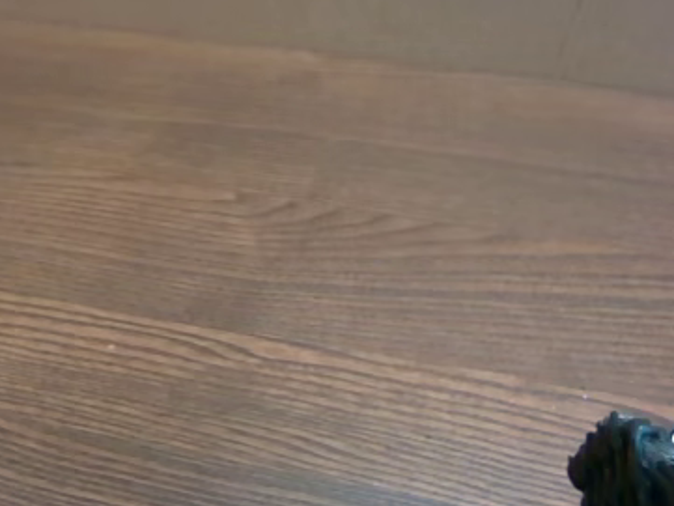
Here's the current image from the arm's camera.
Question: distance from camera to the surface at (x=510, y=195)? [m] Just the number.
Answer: 0.441

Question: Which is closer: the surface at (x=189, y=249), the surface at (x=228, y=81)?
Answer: surface at (x=189, y=249)

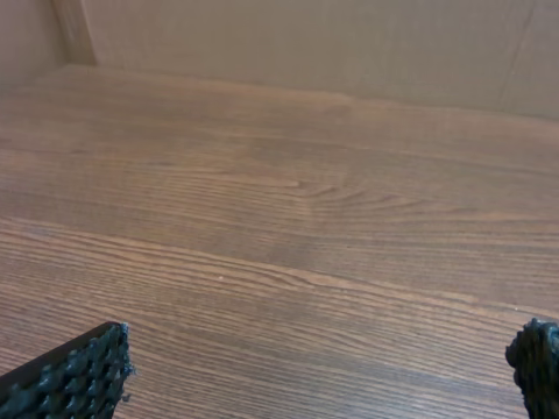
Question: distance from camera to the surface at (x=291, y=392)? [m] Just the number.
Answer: 0.237

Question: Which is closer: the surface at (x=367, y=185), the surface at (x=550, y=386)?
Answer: surface at (x=550, y=386)

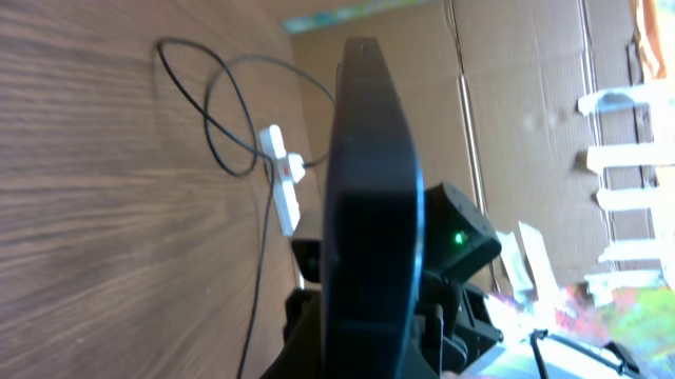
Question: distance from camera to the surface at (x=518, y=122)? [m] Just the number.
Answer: 0.883

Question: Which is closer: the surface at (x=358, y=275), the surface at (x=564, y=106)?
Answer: surface at (x=358, y=275)

